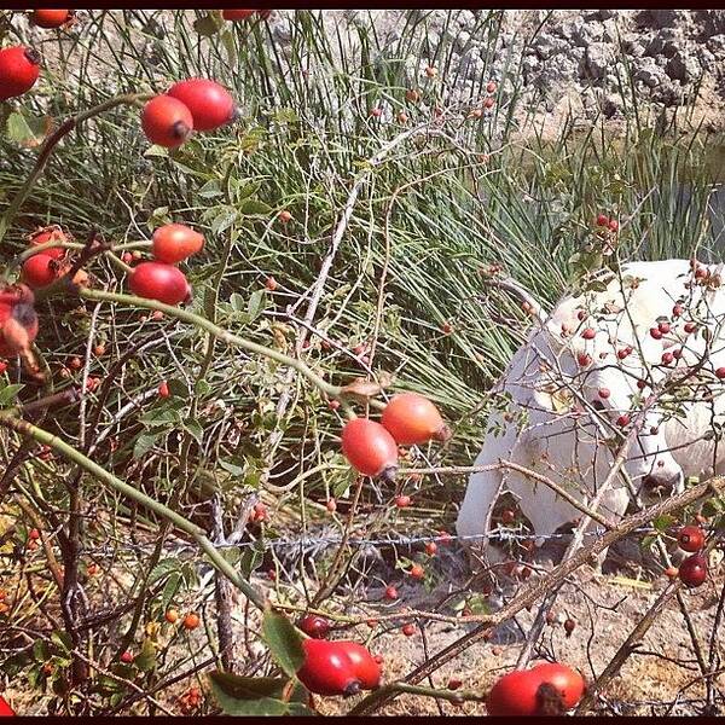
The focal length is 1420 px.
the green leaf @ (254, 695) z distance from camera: 41.2 centimeters.
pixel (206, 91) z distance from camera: 45.7 centimeters.
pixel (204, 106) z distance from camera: 45.7 centimeters.
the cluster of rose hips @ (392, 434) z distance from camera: 44.2 centimeters.
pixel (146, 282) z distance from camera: 45.5 centimeters.
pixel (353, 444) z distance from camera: 43.4 centimeters.
